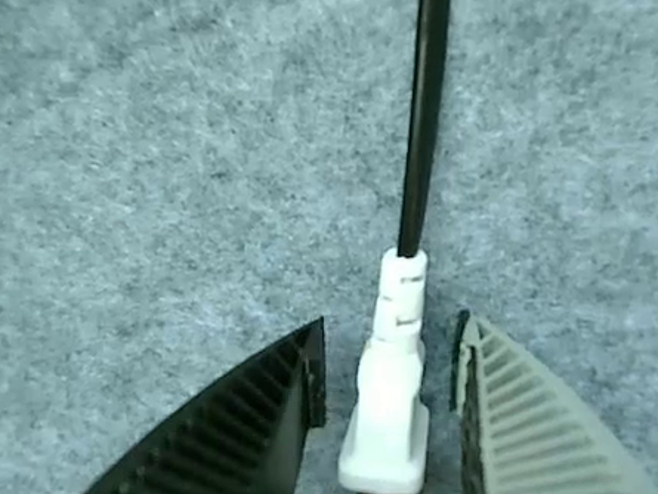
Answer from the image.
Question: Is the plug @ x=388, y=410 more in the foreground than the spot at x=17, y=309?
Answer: yes

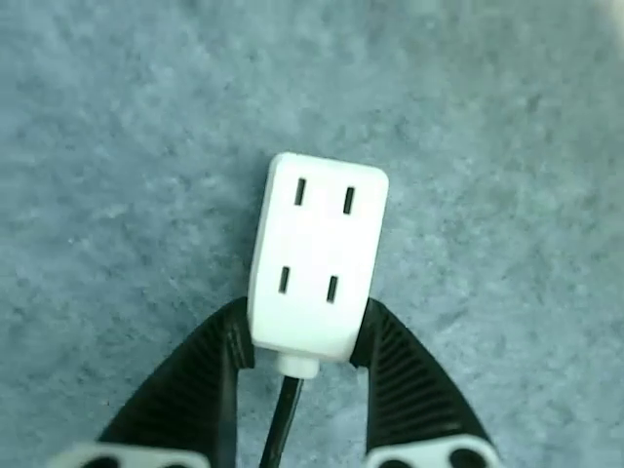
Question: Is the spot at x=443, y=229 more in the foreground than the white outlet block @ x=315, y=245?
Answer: no

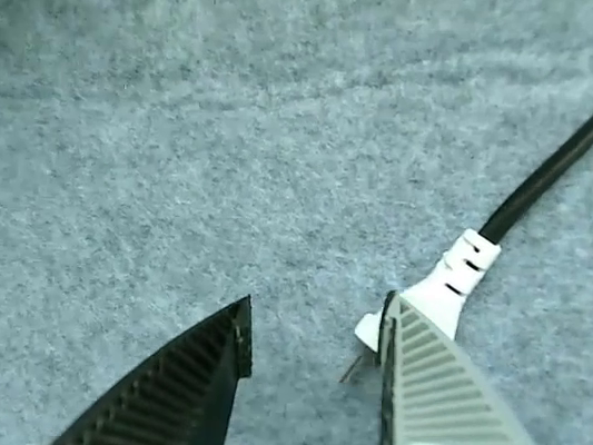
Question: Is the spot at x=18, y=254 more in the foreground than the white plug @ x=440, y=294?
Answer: no

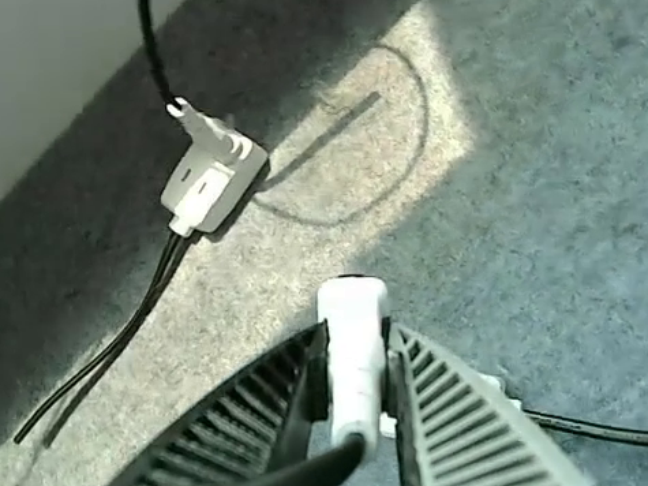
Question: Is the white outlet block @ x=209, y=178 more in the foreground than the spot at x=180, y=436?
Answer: no

